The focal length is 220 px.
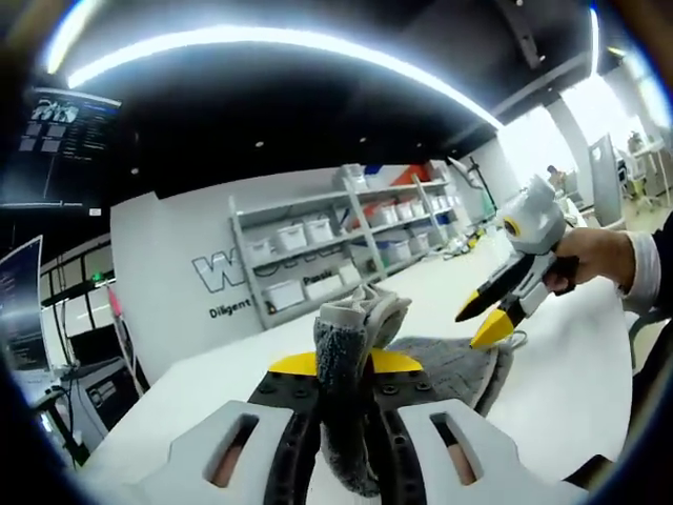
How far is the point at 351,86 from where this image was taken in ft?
7.11

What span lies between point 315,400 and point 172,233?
313.6 centimetres

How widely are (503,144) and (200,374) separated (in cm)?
650.5

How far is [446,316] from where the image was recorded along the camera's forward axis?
0.40m

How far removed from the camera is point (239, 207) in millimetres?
2878

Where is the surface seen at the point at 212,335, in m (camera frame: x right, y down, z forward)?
(-1.569, 1.023, 2.285)

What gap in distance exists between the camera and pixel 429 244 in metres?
3.86

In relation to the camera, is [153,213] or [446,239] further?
[446,239]

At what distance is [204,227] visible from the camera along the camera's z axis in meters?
2.57

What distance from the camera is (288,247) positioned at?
235.2 cm

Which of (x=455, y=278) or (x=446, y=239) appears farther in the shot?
(x=446, y=239)

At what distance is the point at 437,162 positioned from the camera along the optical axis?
4.98 meters

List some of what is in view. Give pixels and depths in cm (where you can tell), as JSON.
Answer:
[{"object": "towel", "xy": [352, 316], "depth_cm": 7.5}, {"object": "table", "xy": [568, 368]}]

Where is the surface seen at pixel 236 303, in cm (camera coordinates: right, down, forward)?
(-131.8, 65.2, 255.0)

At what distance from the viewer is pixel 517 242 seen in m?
0.21

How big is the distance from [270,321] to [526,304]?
7.521 ft

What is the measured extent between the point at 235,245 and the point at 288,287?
0.96m

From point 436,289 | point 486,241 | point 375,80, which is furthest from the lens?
point 375,80
